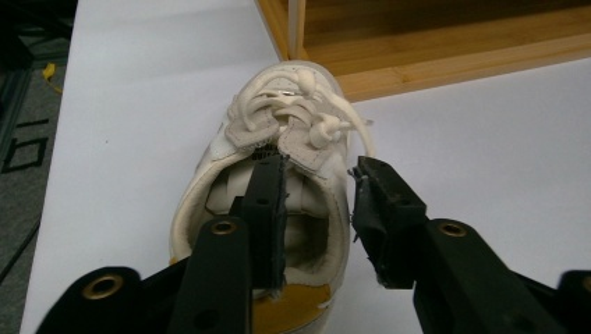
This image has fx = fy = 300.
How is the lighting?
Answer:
Fairly even, slightly dim indoor light
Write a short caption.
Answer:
A black robotic gripper reaches over a white lace-up shoe on a white table.
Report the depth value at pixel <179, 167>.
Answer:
0.183 m
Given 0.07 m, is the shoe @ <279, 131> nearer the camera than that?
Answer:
No
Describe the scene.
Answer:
A white lace-up shoe with a tan patch at the heel sits on a white tabletop, with two black gripper fingers positioned over it. Behind it is part of a light wooden structure, and a dark floor area shows at the left edge.
